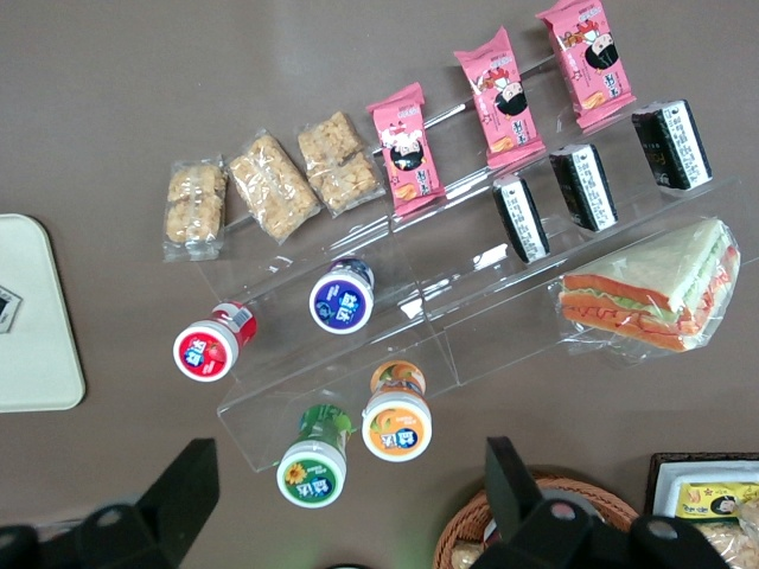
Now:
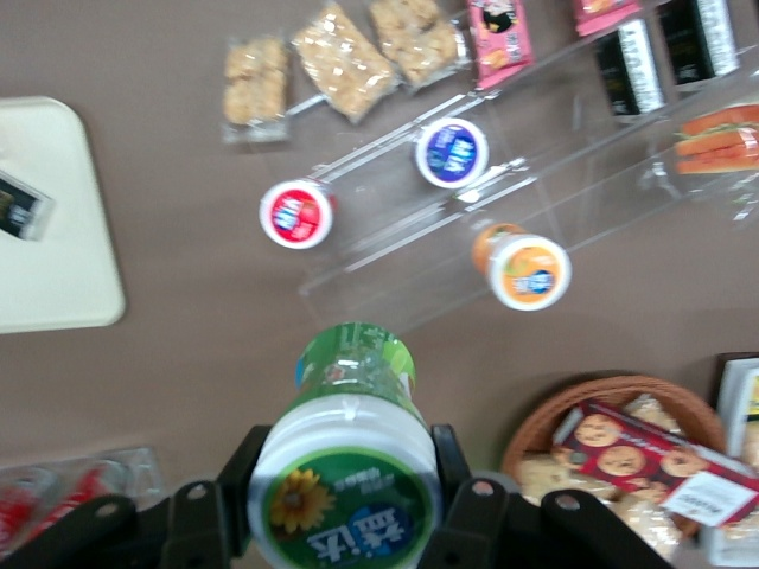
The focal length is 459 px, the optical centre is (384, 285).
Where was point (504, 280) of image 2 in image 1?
[371, 435]
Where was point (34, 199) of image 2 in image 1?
[6, 300]
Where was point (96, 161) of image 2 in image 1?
[59, 266]
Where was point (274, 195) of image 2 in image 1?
[184, 335]
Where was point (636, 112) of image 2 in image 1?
[525, 260]
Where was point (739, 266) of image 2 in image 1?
[669, 371]
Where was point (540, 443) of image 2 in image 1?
[476, 533]
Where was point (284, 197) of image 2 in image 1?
[191, 338]
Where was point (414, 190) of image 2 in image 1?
hidden
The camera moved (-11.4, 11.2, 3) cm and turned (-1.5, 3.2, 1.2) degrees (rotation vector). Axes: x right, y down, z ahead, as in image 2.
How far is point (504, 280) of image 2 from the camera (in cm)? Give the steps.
Same point in image 1: (371, 435)
Lens distortion: small
Corrected for the turn = (371, 435) rotated by (1.5, -3.2, -1.2) degrees = (348, 423)
Shift in x = 348 − 504 = -156 px
Pixels from centre = 348 − 384 = -36 px
Depth = (focal length × move right − pixels from centre × move ahead) ÷ shift = (459 × (-11.4) − (-36) × 3) ÷ (-156) = (-5232.6 − (-108)) ÷ (-156) = -5124.6 ÷ (-156) = 32.9 cm
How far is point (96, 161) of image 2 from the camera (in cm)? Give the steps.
Same point in image 1: (59, 266)
Lens distortion: small
Corrected for the turn = (59, 266) rotated by (1.5, -3.2, -1.2) degrees = (18, 260)
Shift in y = 260 − 161 = 99 px
Pixels from centre = 260 − 285 = -25 px
Depth = (focal length × move down − pixels from centre × move ahead) ÷ shift = (459 × 11.2 − (-25) × 3) ÷ 99 = (5140.8 − (-75)) ÷ 99 = 5215.8 ÷ 99 = 52.7 cm
